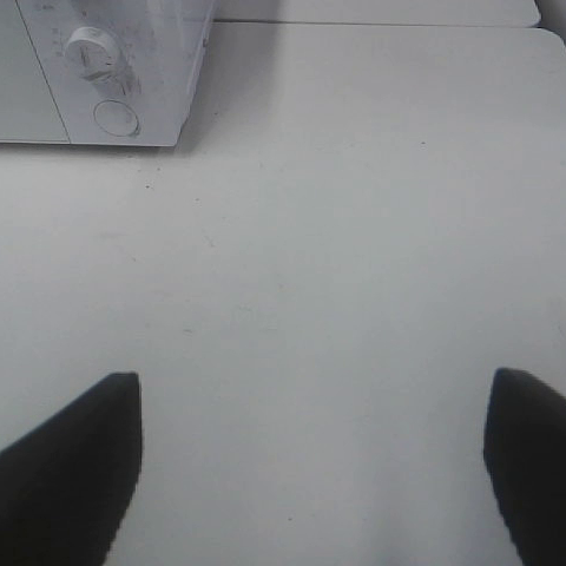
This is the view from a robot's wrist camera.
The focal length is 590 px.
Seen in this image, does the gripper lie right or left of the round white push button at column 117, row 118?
right

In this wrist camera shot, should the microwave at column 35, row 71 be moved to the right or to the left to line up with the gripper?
right

